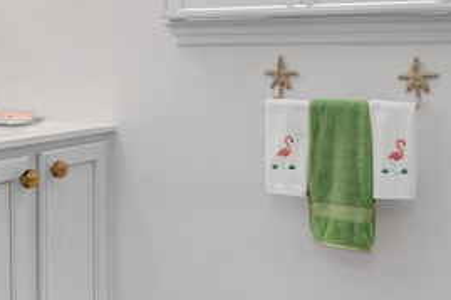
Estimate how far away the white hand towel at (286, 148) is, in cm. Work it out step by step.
Edges: (286, 98), (286, 196)
Actual size ≈ 27.1 cm
Size in the image = 196 - 98 = 98 px
Focal length ≈ 550 px
Distance from the camera = focal length · actual size / size in the image = 550 · 27.1 / 98 = 152.1 cm
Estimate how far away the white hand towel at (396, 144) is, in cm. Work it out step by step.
Edges: (392, 101), (393, 200)
Actual size ≈ 25.7 cm
Size in the image = √((393 - 392)² + (200 - 101)²) = 99 px
Distance from the camera = focal length · actual size / size in the image = 550 · 25.7 / 99 = 142.8 cm
